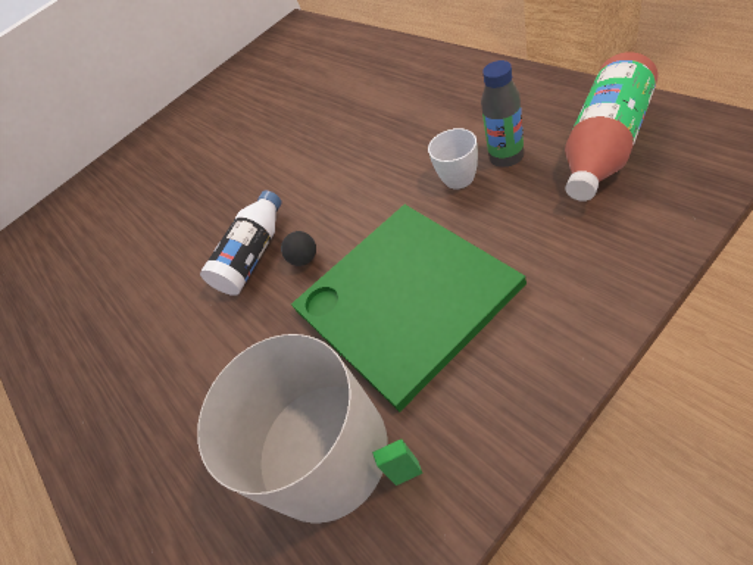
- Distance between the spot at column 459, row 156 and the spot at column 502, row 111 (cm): 9.0 centimetres
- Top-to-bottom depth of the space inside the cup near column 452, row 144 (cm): 4.9 centimetres
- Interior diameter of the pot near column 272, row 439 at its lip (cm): 12.6 centimetres
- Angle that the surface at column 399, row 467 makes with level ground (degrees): 90°
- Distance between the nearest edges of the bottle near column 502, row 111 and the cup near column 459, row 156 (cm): 1.6 centimetres
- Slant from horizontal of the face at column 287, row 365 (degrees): 90°
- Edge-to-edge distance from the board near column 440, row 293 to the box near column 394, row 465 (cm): 4.9 centimetres
